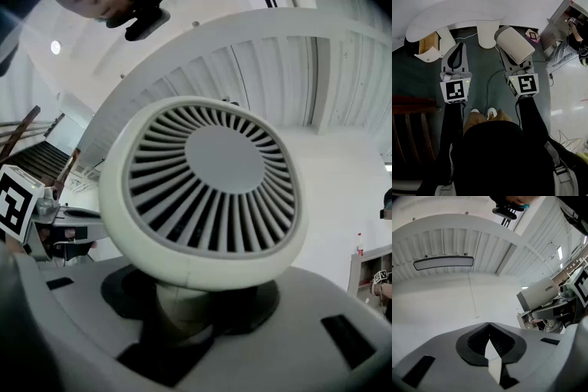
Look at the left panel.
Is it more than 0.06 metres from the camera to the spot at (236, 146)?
Yes.
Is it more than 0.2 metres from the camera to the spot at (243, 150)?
No.
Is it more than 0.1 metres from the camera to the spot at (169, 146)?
No.
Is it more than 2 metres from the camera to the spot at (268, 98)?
No.
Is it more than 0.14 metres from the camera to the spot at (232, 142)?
No.
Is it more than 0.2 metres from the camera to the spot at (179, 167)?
No.
